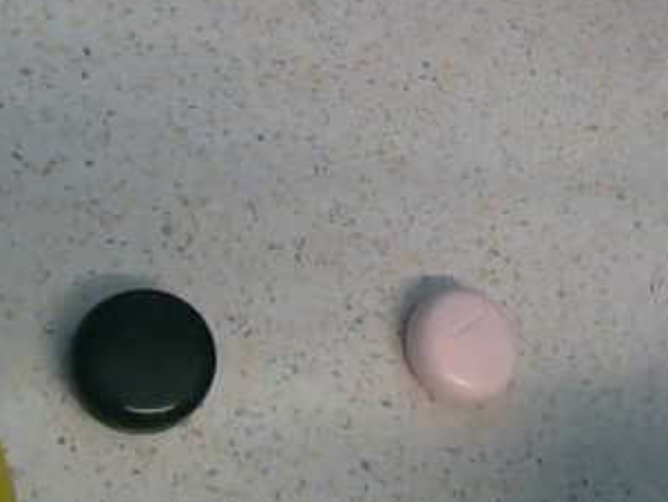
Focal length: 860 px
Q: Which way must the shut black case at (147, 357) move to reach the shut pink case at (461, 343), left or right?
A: right
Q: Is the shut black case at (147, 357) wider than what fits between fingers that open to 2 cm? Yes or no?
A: yes
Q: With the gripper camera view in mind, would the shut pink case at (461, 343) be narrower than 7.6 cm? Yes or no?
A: yes
